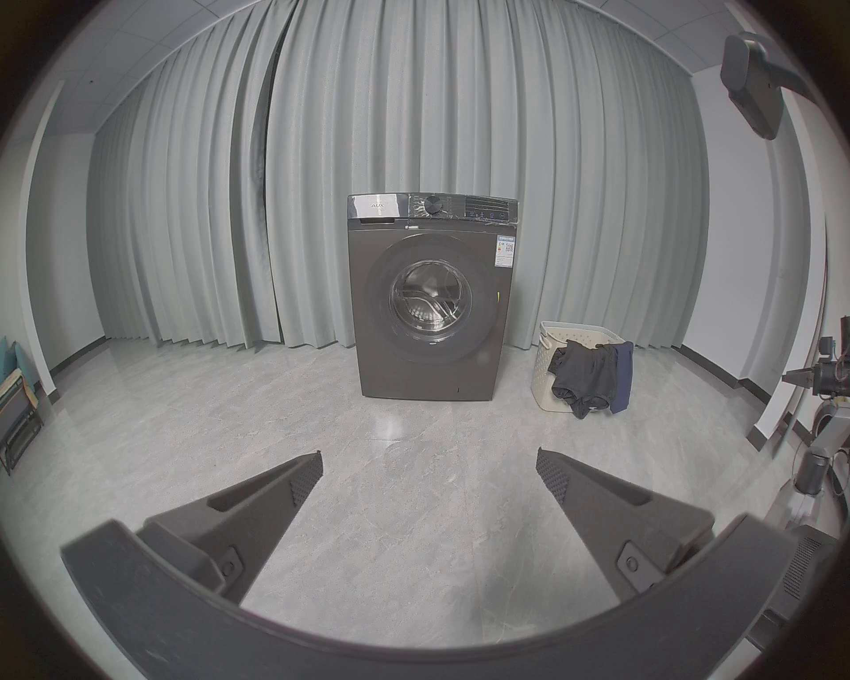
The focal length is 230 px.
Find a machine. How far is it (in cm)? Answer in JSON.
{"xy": [429, 258], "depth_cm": 76.8}
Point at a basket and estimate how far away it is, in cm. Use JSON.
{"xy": [544, 381], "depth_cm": 91.6}
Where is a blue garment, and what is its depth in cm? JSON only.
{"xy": [624, 350], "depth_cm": 74.4}
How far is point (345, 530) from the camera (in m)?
0.49
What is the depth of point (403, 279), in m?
0.81
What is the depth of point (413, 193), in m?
0.68
